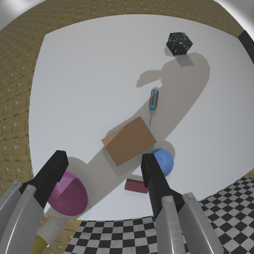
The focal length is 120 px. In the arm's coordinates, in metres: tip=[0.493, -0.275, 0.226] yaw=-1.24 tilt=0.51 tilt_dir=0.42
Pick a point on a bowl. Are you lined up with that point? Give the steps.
Bowl: at (164, 160)
Spot straight below the gripper: (116, 148)
Offset right in the image: about 0.135 m
Offset up in the image: about -0.036 m
Image right, in the arm's axes = (cos(yaw), sin(yaw)) = (cos(-1.24), sin(-1.24)) = (0.325, -0.946)
Image up, in the arm's axes = (-sin(yaw), cos(yaw)) = (0.946, 0.325)
Move = offset right * image right + offset up * image up = 0.135 * (0.325, -0.946) + (-0.036) * (0.946, 0.325) = (0.010, -0.139) m
New position = tip + move = (0.493, -0.275) + (0.010, -0.139) = (0.503, -0.414) m
Distance to move = sqrt(0.010^2 + (-0.139)^2) = 0.139 m
Lined up (within 0.02 m)? 0.139 >= 0.02, so no
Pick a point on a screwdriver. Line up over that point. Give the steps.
Screwdriver: at (153, 101)
Spot straight below the gripper: (116, 148)
Offset right in the image: about 0.100 m
Offset up in the image: about 0.131 m
Image right, in the arm's axes = (cos(yaw), sin(yaw)) = (cos(-1.24), sin(-1.24)) = (0.325, -0.946)
Image up, in the arm's axes = (-sin(yaw), cos(yaw)) = (0.946, 0.325)
Move = offset right * image right + offset up * image up = 0.100 * (0.325, -0.946) + 0.131 * (0.946, 0.325) = (0.156, -0.052) m
New position = tip + move = (0.493, -0.275) + (0.156, -0.052) = (0.649, -0.327) m
Distance to move = sqrt(0.156^2 + (-0.052)^2) = 0.164 m
Lined up before the move (within 0.02 m)? 0.164 >= 0.02, so no
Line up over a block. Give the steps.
Block: at (135, 186)
Spot straight below the gripper: (116, 148)
Offset right in the image: about 0.053 m
Offset up in the image: about -0.105 m
Image right, in the arm's axes = (cos(yaw), sin(yaw)) = (cos(-1.24), sin(-1.24)) = (0.325, -0.946)
Image up, in the arm's axes = (-sin(yaw), cos(yaw)) = (0.946, 0.325)
Move = offset right * image right + offset up * image up = 0.053 * (0.325, -0.946) + (-0.105) * (0.946, 0.325) = (-0.082, -0.084) m
New position = tip + move = (0.493, -0.275) + (-0.082, -0.084) = (0.411, -0.359) m
Distance to move = sqrt((-0.082)^2 + (-0.084)^2) = 0.117 m
Lined up before the move (within 0.02 m)? 0.117 >= 0.02, so no
